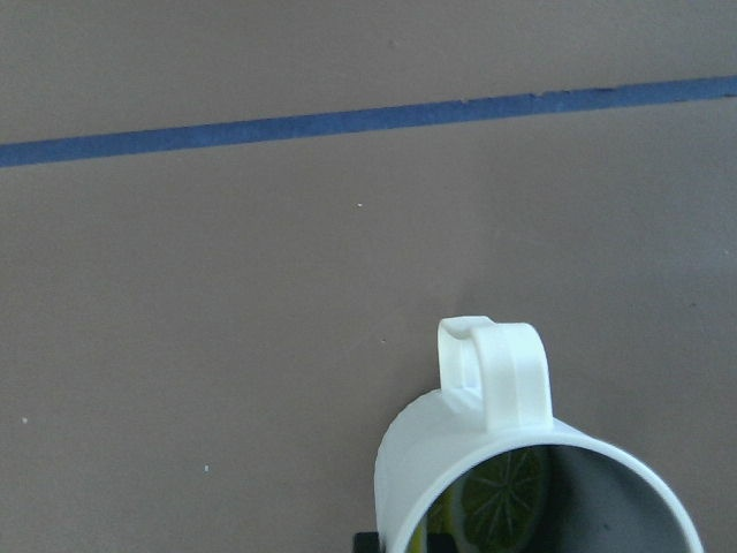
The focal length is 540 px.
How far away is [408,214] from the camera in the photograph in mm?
233

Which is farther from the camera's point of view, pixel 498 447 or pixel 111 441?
pixel 111 441

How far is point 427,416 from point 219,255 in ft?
0.361

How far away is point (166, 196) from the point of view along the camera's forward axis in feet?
0.756

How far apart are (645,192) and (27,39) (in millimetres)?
279

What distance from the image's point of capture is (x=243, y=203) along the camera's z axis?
0.231m

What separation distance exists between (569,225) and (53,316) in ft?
0.741

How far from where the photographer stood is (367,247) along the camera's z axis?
0.232 metres

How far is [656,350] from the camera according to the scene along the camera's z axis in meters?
0.235

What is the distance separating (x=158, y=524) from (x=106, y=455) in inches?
1.44

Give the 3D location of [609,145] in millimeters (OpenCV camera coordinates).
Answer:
(107, -59, 237)

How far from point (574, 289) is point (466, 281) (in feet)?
0.155

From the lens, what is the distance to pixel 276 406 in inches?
9.01

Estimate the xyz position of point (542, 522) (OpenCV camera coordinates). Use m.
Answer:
(0.070, 0.098, 0.215)

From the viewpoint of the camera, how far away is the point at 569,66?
238 mm

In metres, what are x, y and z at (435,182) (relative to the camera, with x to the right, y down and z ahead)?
(0.029, -0.042, 0.234)

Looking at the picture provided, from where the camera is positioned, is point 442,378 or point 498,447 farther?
point 442,378

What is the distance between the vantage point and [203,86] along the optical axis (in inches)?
9.16

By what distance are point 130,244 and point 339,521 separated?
14.8cm

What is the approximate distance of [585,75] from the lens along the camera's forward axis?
0.238 m
